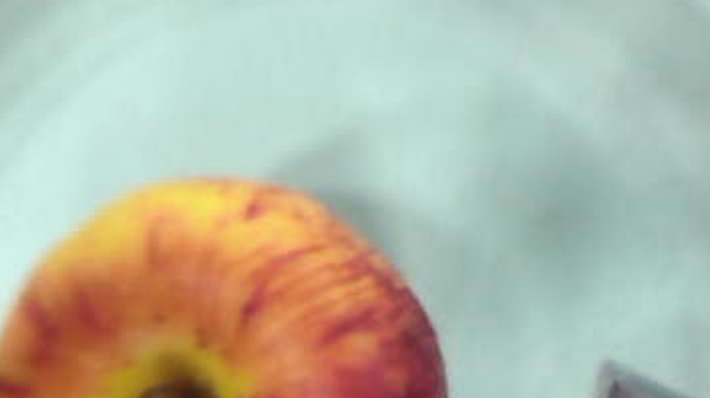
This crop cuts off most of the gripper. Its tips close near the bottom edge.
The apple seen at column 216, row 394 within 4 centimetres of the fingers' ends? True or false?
true
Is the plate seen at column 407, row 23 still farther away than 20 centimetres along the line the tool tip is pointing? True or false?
false
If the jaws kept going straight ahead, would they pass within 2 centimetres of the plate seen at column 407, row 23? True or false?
false
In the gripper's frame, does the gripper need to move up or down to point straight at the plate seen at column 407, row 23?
up
